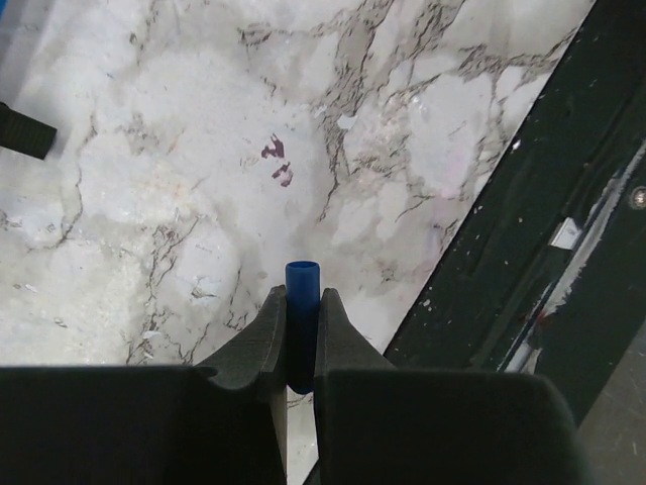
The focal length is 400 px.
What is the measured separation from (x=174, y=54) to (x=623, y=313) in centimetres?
25.7

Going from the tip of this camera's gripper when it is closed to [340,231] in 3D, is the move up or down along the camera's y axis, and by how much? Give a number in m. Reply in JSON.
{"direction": "up", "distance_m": 0.026}

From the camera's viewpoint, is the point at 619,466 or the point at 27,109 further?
the point at 619,466

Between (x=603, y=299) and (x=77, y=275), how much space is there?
0.26m

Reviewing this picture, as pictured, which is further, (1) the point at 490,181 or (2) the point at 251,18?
(1) the point at 490,181

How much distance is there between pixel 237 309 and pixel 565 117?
0.18 meters

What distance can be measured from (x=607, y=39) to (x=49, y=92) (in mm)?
248

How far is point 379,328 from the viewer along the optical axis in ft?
0.62

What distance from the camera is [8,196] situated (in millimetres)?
151

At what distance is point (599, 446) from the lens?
0.740 ft

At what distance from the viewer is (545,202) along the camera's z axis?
0.20 metres

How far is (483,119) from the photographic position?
0.604 ft

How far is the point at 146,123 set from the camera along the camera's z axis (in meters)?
0.16

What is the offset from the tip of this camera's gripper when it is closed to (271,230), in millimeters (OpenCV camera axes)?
(-17, -26, 24)

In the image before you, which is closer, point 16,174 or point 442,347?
point 16,174

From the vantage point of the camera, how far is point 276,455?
0.267ft

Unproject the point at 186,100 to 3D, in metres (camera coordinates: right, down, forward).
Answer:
(-0.056, -0.059, 0.159)

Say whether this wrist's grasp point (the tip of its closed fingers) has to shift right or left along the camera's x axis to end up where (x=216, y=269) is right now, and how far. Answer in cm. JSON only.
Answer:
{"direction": "left", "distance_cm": 4.1}

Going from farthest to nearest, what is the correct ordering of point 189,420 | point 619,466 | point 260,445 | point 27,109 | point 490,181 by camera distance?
1. point 619,466
2. point 490,181
3. point 27,109
4. point 260,445
5. point 189,420

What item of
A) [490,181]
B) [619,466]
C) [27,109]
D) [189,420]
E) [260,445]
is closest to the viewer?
[189,420]

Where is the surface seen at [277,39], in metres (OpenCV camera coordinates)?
(-0.020, -0.085, 0.162)

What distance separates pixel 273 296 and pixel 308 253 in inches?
1.80

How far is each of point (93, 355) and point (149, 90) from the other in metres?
0.11

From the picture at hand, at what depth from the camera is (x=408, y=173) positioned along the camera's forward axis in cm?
18.1

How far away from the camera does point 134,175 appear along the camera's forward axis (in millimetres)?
159

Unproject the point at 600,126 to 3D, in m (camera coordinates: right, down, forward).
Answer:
(0.137, -0.060, 0.196)

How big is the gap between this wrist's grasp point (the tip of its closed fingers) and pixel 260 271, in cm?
3.5
